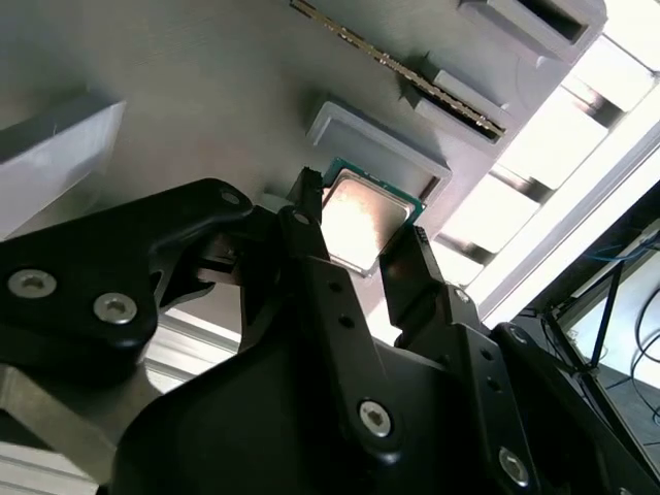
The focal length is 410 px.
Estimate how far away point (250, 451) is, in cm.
5.8
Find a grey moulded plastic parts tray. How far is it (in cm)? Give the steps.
Location: (352, 136)
Endpoints: (315, 116), (441, 190)
Apparent span = √((441 - 315)² + (190 - 116)²) = 146 px
Physical span ≈ 5.7 cm
Distance from the camera = focal length · physical span / apparent span = 410 · 5.7 / 146 = 16.0 cm
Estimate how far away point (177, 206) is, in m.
0.095
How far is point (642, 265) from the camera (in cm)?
106.5
